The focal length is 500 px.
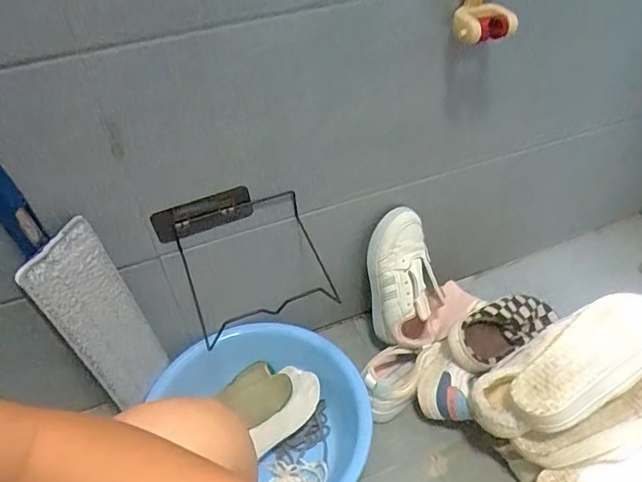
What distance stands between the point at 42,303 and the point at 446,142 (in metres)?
0.60

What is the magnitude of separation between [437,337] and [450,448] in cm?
17.4

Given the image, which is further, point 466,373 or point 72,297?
point 466,373

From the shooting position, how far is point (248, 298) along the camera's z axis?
2.665 feet

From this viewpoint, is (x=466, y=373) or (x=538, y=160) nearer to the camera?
(x=466, y=373)

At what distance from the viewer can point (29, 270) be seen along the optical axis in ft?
1.77

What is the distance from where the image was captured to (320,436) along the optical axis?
799mm

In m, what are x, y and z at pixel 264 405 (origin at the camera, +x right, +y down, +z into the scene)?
(-0.094, 0.276, 0.841)

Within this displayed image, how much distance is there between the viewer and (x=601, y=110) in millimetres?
878

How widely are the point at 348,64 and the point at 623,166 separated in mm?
609

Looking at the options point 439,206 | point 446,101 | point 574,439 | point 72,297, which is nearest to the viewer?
point 72,297

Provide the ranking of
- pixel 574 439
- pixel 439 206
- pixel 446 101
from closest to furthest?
pixel 574 439 < pixel 446 101 < pixel 439 206

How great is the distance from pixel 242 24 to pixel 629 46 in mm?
642

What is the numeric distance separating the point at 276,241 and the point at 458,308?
1.090ft

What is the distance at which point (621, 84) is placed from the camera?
0.86 meters

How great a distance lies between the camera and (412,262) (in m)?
0.79

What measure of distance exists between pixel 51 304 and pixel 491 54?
65.8cm

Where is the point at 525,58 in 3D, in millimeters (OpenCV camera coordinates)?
(307, -273, 752)

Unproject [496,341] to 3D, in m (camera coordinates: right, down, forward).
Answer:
(0.292, 0.168, 0.834)

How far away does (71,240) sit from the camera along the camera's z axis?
589mm

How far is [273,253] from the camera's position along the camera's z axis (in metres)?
0.78

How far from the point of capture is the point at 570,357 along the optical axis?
657 mm

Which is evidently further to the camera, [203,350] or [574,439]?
[203,350]
